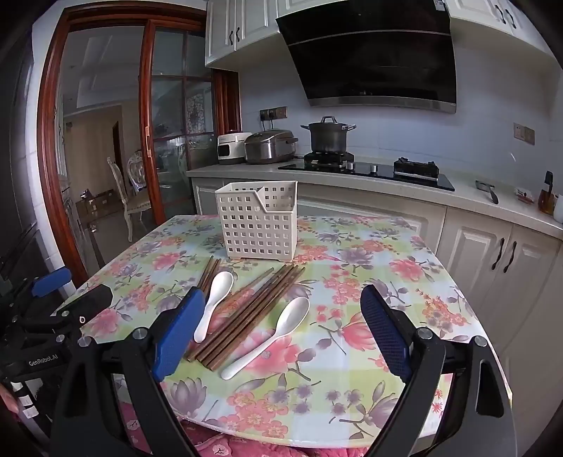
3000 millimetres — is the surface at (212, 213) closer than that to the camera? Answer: yes
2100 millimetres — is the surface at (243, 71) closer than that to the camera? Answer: yes
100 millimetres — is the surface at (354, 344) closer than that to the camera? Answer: no
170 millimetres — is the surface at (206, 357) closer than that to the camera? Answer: no
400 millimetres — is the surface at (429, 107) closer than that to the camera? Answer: no
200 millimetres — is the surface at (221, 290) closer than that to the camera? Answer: no
